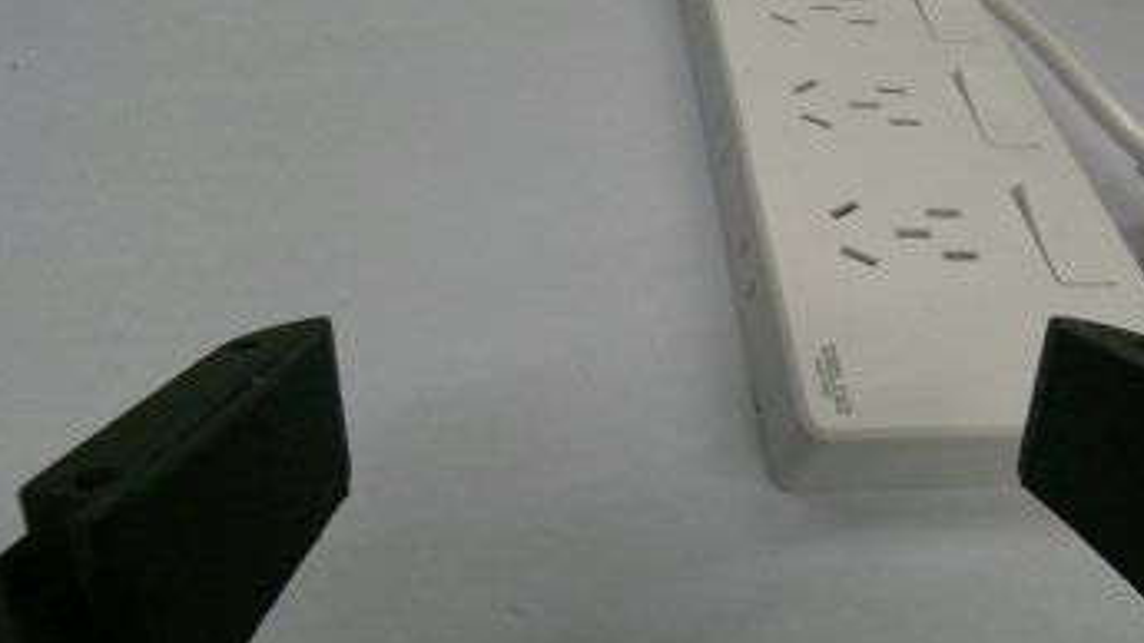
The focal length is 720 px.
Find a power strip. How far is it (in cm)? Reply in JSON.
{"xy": [923, 236], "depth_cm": 15.9}
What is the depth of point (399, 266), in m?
0.174
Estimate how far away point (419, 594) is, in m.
0.132
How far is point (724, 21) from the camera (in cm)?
20.1
